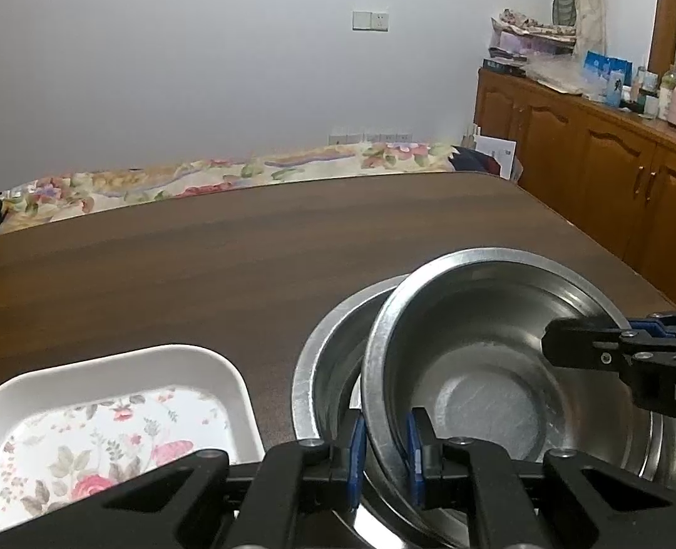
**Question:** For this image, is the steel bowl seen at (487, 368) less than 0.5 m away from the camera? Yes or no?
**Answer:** yes

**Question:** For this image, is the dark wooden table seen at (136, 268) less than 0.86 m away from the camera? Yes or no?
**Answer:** yes

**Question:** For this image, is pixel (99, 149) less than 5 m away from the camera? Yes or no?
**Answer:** yes

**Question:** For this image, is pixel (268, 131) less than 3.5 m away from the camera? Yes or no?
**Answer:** yes

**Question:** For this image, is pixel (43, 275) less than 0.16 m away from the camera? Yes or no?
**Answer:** no

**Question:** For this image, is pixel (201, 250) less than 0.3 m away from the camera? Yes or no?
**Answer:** no

